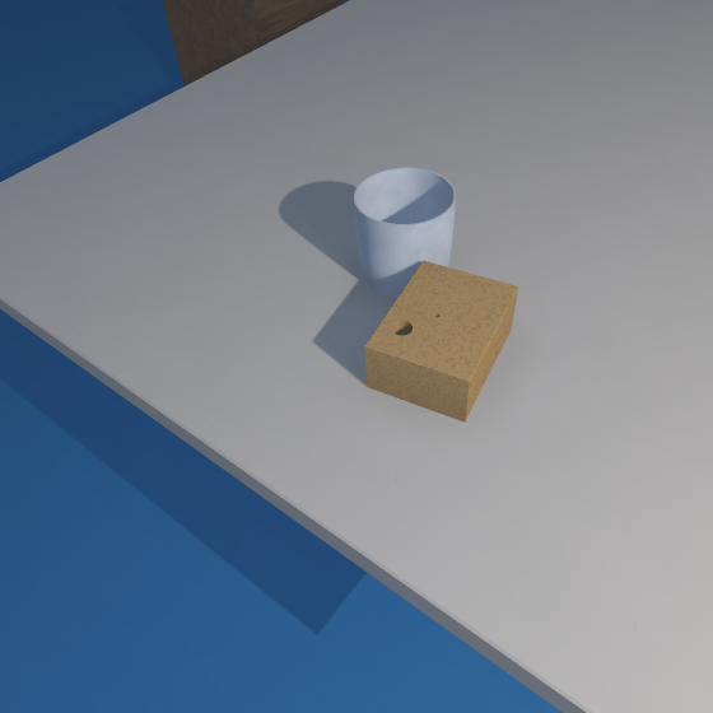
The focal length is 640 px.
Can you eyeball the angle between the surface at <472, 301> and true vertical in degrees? 90
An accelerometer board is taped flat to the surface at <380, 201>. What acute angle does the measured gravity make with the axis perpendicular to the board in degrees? 89
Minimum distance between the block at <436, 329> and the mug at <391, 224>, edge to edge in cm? 0.5
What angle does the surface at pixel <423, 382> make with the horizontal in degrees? 90
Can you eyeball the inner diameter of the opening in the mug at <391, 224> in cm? 9.4
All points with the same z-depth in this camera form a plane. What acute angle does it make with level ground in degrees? 43
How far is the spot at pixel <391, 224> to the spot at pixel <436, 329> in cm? 11.0
